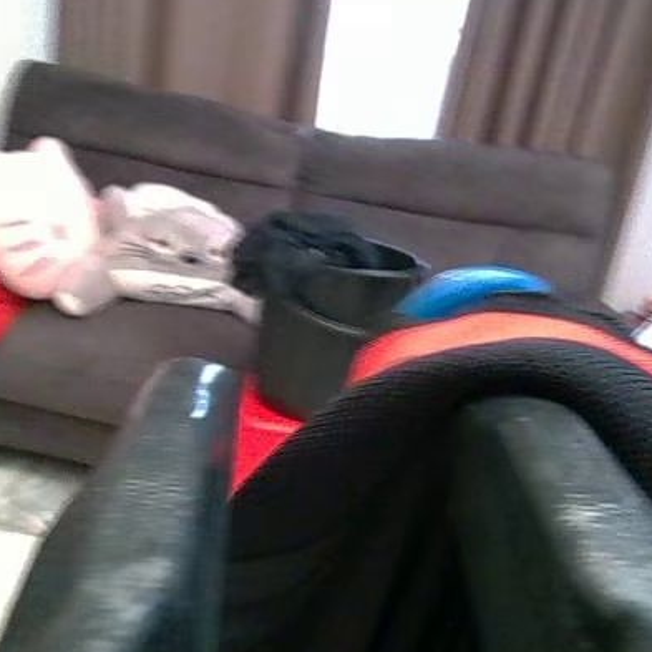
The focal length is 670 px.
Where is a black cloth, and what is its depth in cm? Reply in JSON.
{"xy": [282, 246], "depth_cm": 103.1}
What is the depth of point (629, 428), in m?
0.082
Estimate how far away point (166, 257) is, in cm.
146.1
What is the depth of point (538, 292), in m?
0.148
